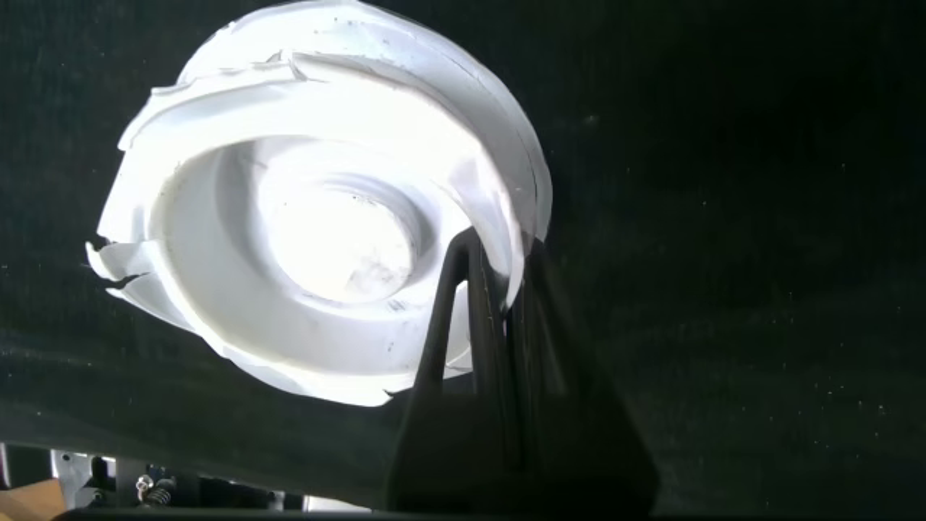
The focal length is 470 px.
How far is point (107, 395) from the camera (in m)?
0.22
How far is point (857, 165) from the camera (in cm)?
10.5
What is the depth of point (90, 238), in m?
0.15
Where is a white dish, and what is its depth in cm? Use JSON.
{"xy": [319, 268], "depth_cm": 13.9}
